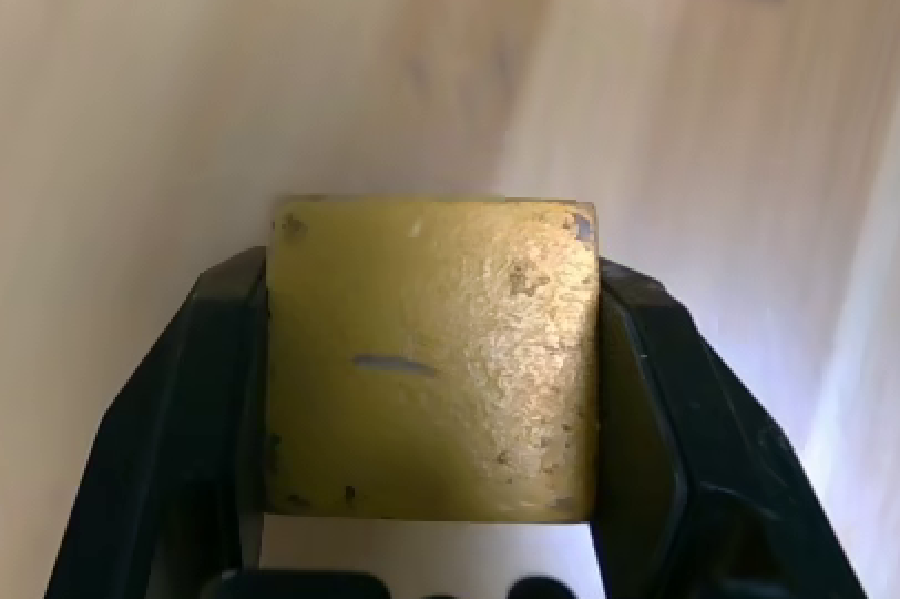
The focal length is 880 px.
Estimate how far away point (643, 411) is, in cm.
9.0
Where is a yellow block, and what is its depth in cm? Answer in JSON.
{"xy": [431, 360], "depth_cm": 10.7}
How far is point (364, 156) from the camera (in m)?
0.195
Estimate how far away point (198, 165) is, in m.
0.199
